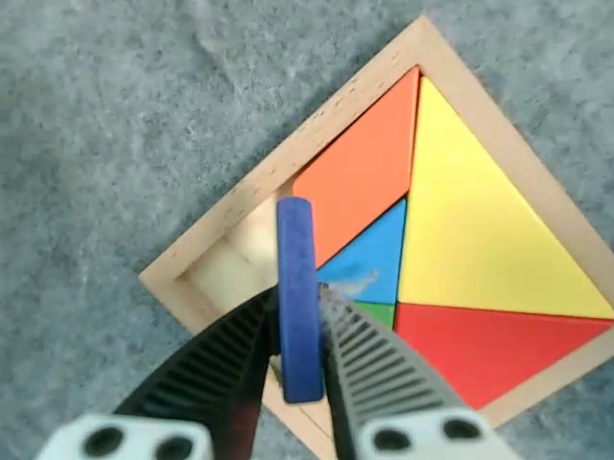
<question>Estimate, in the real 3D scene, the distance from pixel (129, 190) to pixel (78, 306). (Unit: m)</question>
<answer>Around 0.051 metres.</answer>
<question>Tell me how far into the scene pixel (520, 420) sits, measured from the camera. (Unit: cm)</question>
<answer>Around 15.7 centimetres.</answer>
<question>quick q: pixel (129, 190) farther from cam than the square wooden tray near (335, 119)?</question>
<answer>Yes.</answer>
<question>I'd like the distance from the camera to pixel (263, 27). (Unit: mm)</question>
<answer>Around 130 millimetres.</answer>
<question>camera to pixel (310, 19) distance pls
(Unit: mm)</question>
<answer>Around 128 millimetres.</answer>
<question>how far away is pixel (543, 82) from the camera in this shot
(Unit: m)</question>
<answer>Around 0.126 metres.</answer>
